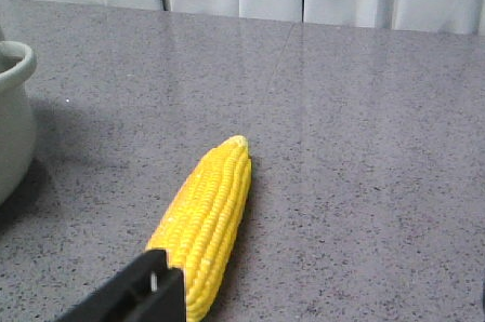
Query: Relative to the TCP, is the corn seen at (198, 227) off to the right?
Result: No.
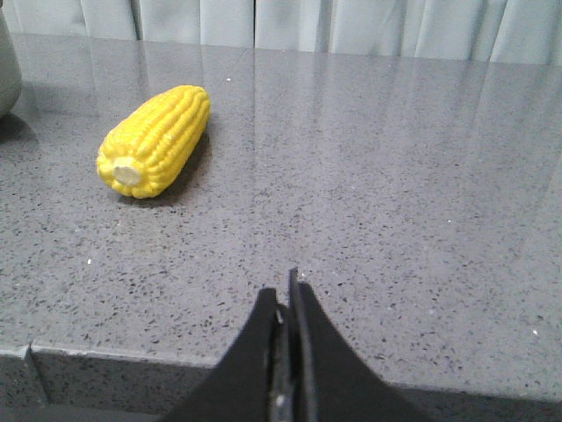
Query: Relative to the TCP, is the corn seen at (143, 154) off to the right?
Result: No.
